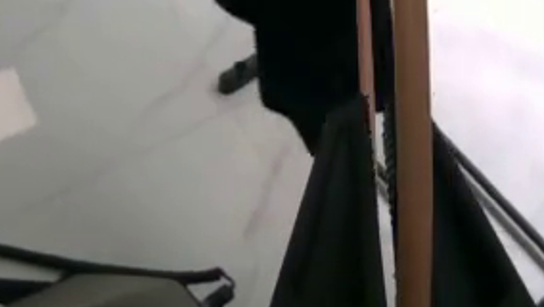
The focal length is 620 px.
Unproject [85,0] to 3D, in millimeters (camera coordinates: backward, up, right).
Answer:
(-1411, 341, -411)

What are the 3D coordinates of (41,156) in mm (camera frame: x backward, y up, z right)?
(-1247, -4, -443)

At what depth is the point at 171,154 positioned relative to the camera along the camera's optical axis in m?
1.245

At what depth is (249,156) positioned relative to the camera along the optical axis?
4.056ft

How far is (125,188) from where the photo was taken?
121.5 cm

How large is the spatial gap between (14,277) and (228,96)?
1.695 ft

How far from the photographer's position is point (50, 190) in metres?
1.215

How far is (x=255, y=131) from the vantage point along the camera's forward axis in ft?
4.126

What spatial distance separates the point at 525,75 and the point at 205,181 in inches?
27.63

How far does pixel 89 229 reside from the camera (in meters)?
1.182

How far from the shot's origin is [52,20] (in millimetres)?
1389

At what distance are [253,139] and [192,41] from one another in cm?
27.1

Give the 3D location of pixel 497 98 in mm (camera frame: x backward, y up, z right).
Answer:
(-1263, 114, 471)

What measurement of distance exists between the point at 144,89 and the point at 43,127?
0.211 meters

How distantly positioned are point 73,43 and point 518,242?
99.2 centimetres

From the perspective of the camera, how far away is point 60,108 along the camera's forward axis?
4.236 ft

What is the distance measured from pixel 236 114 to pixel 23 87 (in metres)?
0.441

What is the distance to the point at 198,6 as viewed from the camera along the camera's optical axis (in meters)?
1.392
